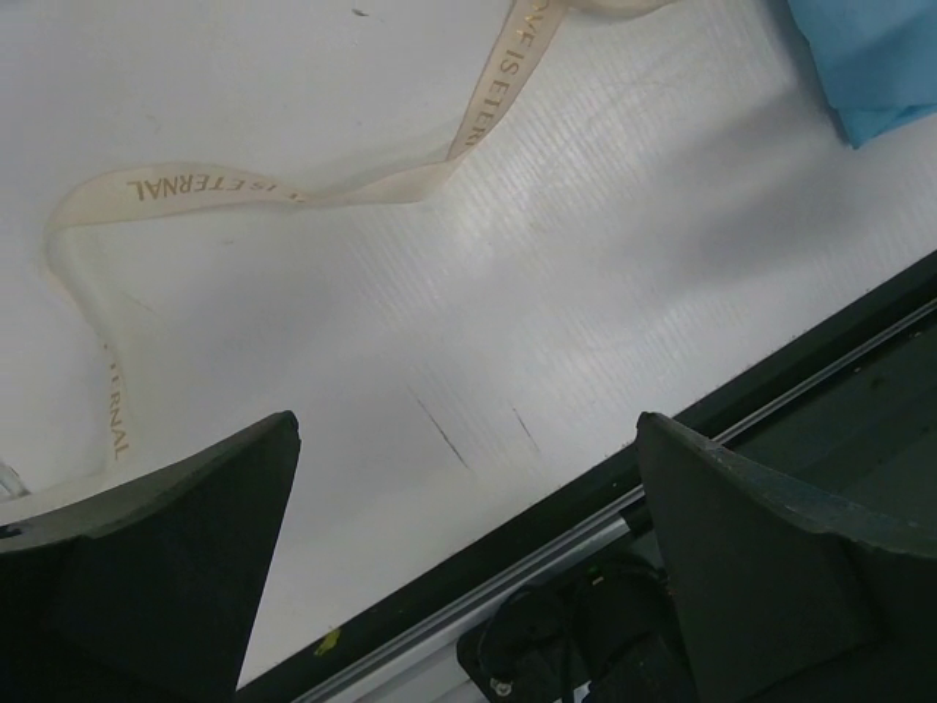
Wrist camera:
From the end effector fingertips to the cream ribbon at pixel (161, 189) it is 228 millimetres.
Seen from the wrist camera, the blue paper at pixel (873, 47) is offset from the fingertips by 198 millimetres to the right.
Looking down the gripper's axis, the fingertips are behind the blue paper by 213 millimetres.
